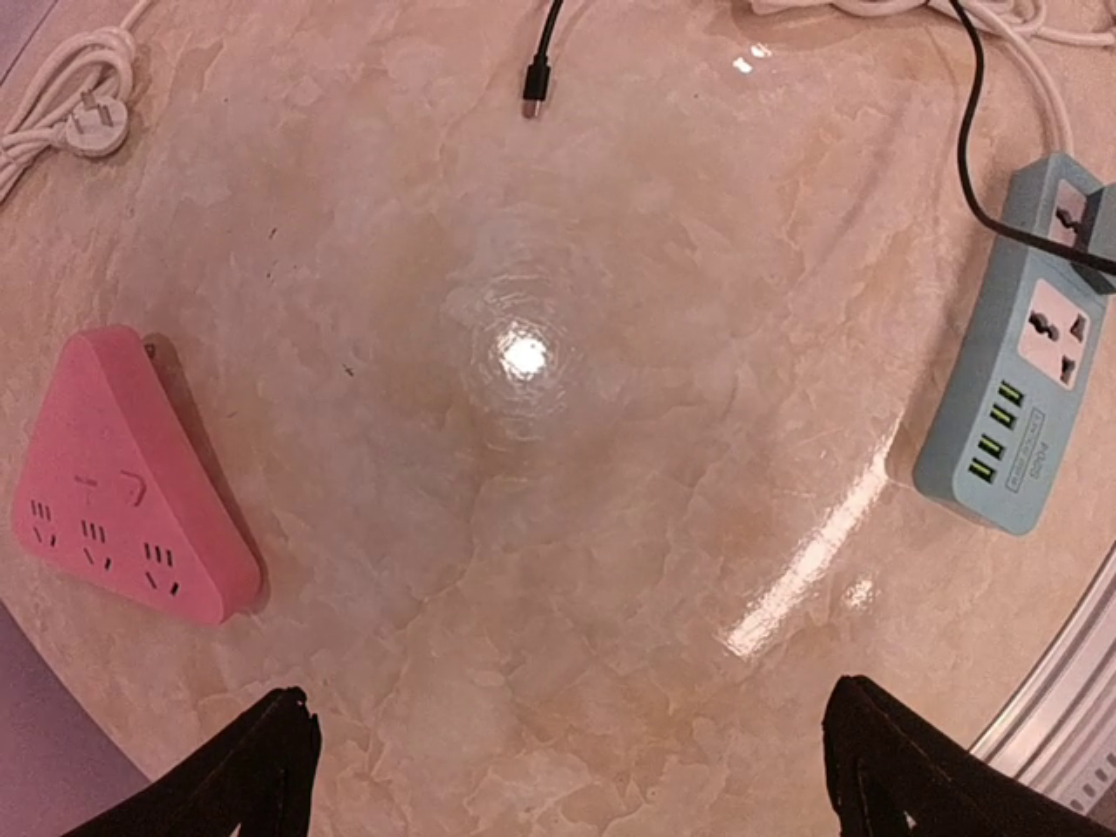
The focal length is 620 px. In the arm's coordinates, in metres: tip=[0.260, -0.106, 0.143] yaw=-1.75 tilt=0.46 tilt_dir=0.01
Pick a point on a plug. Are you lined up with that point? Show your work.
Plug: at (95, 131)
Going straight down, the gripper lands at: (597, 551)
Gap right in the image ~ -0.241 m
Gap up in the image ~ 0.198 m
Image right, in the arm's axes = (cos(yaw), sin(yaw)) = (cos(-1.75), sin(-1.75)) = (-0.178, -0.984)
Image up, in the arm's axes = (-sin(yaw), cos(yaw)) = (0.984, -0.178)
Move = gap right * image right + gap up * image up = -0.241 * (-0.178, -0.984) + 0.198 * (0.984, -0.178) = (0.238, 0.202) m
New position = tip + move = (0.260, -0.106) + (0.238, 0.202) = (0.498, 0.096) m
Distance to move = sqrt(0.238**2 + 0.202**2) = 0.312 m
Lined up (within 0.02 m)? 0.312 >= 0.02, so no
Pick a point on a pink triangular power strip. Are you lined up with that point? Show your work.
Pink triangular power strip: at (117, 504)
Going straight down, the gripper lands at: (597, 551)
Gap right in the image ~ -0.194 m
Gap up in the image ~ 0.019 m
Image right, in the arm's axes = (cos(yaw), sin(yaw)) = (cos(-1.75), sin(-1.75)) = (-0.178, -0.984)
Image up, in the arm's axes = (-sin(yaw), cos(yaw)) = (0.984, -0.178)
Move = gap right * image right + gap up * image up = -0.194 * (-0.178, -0.984) + 0.019 * (0.984, -0.178) = (0.053, 0.188) m
New position = tip + move = (0.260, -0.106) + (0.053, 0.188) = (0.313, 0.082) m
Distance to move = sqrt(0.053**2 + 0.188**2) = 0.195 m
Lined up (within 0.02 m)? 0.195 >= 0.02, so no
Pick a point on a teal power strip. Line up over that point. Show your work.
Teal power strip: at (1001, 428)
Going straight down, the gripper lands at: (597, 551)
Gap right in the image ~ 0.152 m
Gap up in the image ~ 0.044 m
Image right, in the arm's axes = (cos(yaw), sin(yaw)) = (cos(-1.75), sin(-1.75)) = (-0.178, -0.984)
Image up, in the arm's axes = (-sin(yaw), cos(yaw)) = (0.984, -0.178)
Move = gap right * image right + gap up * image up = 0.152 * (-0.178, -0.984) + 0.044 * (0.984, -0.178) = (0.016, -0.157) m
New position = tip + move = (0.260, -0.106) + (0.016, -0.157) = (0.276, -0.263) m
Distance to move = sqrt(0.016**2 + (-0.157)**2) = 0.158 m
Lined up before moving (within 0.02 m)? 0.158 >= 0.02, so no
